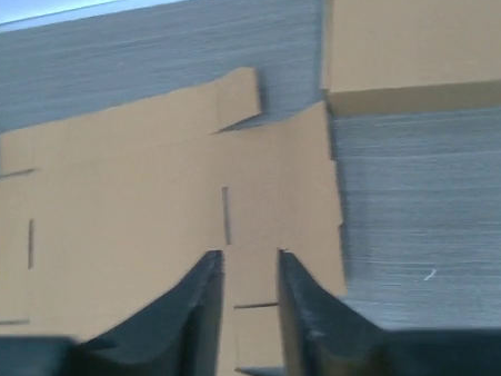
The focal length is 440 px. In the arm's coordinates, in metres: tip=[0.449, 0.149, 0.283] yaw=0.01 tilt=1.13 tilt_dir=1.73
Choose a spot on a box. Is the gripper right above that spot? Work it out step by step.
Box: pixel (444, 21)
Where the gripper would land: (342, 287)
Error right in the image ≈ 0.100 m
Error up in the image ≈ 0.205 m
Image right, in the arm's axes = (cos(yaw), sin(yaw)) = (cos(0.01), sin(0.01)) = (1.000, 0.010)
Image up, in the arm's axes = (-sin(yaw), cos(yaw)) = (-0.010, 1.000)
Move = error right × image right + error up × image up = 0.100 × (1.000, 0.010) + 0.205 × (-0.010, 1.000) = (0.098, 0.206) m
Goal = tip + move = (0.449, 0.149) + (0.098, 0.206) = (0.547, 0.355) m
Distance to move = √(0.098² + 0.206²) = 0.228 m
Lined up (within 0.02 m)? 0.228 ≥ 0.02, so no
